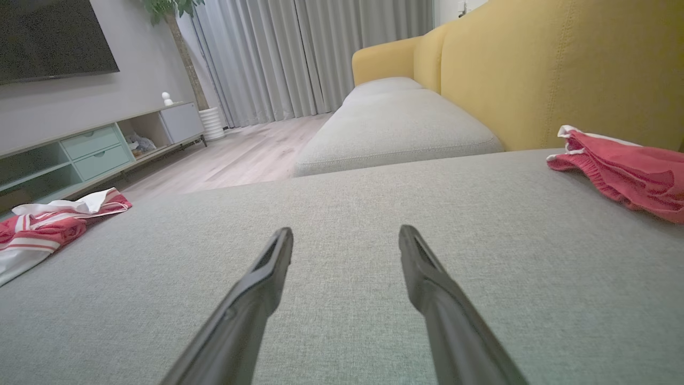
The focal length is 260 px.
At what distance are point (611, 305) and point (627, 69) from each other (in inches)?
21.36

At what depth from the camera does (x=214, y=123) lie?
3.239 m

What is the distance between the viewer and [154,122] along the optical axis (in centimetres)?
246.0

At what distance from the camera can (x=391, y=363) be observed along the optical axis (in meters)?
0.170

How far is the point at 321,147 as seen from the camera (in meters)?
0.754

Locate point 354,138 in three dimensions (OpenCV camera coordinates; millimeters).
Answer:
(33, -214, 748)

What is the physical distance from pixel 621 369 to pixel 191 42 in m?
4.559

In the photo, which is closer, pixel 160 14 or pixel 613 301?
pixel 613 301

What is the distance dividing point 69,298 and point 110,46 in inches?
125.81

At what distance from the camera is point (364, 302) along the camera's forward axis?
210mm

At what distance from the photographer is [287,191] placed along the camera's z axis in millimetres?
427

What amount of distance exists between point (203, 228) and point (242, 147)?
8.375 feet

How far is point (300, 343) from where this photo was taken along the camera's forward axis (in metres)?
0.192

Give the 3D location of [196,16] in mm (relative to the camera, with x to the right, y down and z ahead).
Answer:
(-1906, -2592, 3348)

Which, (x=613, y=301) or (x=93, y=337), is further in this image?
(x=93, y=337)

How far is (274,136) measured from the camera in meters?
2.880

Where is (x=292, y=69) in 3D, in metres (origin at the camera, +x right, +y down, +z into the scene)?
(-0.679, -1.952, 3.527)

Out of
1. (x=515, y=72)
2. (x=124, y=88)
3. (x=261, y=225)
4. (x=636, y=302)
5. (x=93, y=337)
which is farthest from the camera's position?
(x=124, y=88)

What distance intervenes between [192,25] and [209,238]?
4.374 metres

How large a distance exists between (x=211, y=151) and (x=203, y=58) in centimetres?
181.2

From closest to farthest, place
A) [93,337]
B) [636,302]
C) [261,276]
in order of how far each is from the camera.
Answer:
[261,276], [636,302], [93,337]

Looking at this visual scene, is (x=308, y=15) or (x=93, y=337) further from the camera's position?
(x=308, y=15)

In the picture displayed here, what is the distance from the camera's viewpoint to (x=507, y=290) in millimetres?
198
